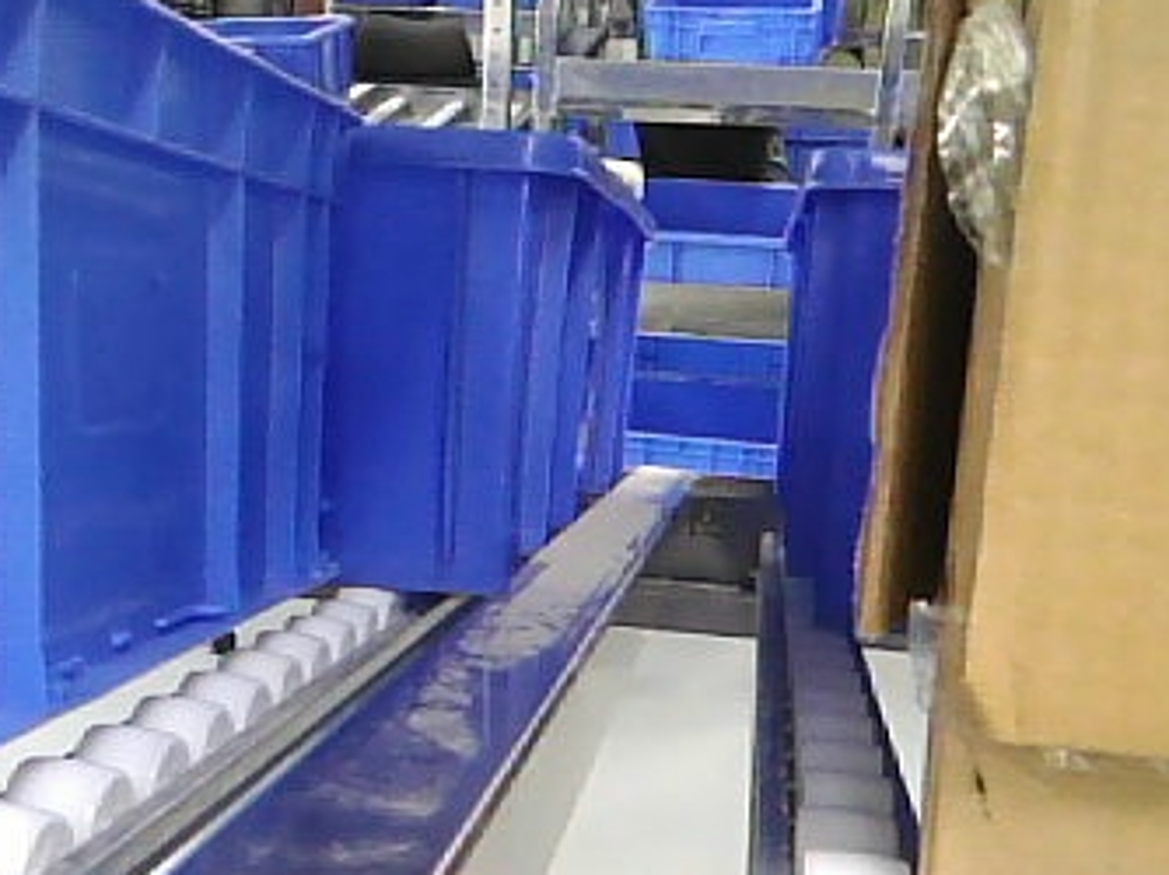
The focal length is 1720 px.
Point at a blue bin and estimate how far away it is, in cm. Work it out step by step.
Position in the image: (491, 246)
Edges: (462, 589), (498, 135)
Apparent size = sqrt((498 - 462)^2 + (589 - 135)^2) = 455 px
Actual size: about 16.2 cm
Depth = focal length * actual size / apparent size = 1720 * 16.2 / 455 = 61.2 cm
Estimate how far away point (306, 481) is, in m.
0.61
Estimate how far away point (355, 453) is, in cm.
64.7
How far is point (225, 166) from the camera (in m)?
0.49
